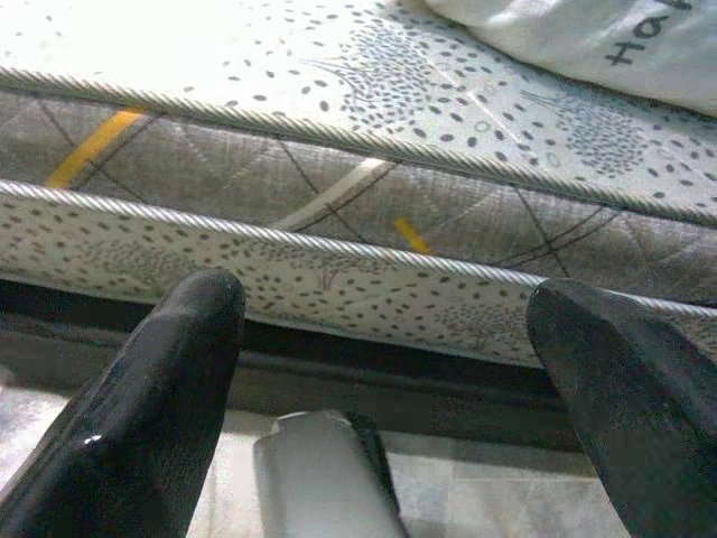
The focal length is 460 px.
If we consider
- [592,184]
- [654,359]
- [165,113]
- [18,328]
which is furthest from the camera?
[18,328]

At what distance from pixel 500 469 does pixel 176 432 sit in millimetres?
604

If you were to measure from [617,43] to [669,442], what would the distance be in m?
0.317

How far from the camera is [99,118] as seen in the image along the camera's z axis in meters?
0.262

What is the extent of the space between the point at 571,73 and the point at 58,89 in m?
0.336

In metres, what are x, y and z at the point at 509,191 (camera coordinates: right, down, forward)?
(0.088, -0.049, 0.278)

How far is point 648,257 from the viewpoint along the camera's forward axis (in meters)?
0.292

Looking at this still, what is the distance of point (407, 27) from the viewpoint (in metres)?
0.342

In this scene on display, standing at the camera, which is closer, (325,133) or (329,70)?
(325,133)

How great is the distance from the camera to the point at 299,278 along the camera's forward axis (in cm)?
33.5

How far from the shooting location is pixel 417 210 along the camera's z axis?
0.926ft

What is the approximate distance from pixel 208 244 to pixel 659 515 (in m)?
0.291

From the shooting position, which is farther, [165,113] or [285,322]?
[285,322]

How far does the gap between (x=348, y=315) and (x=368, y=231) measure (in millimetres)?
108

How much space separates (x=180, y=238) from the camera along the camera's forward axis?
1.009 ft

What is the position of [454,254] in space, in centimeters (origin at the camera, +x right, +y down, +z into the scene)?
(6.0, -1.0, 30.5)

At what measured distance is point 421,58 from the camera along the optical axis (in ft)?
1.057

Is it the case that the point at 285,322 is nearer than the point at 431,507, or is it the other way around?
the point at 285,322

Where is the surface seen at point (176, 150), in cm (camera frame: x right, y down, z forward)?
(-11.2, -7.1, 26.8)

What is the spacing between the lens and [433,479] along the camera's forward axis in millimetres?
568

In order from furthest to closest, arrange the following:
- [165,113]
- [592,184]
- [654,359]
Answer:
1. [592,184]
2. [165,113]
3. [654,359]

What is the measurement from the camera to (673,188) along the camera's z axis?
0.297 meters

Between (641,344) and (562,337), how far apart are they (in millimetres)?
21
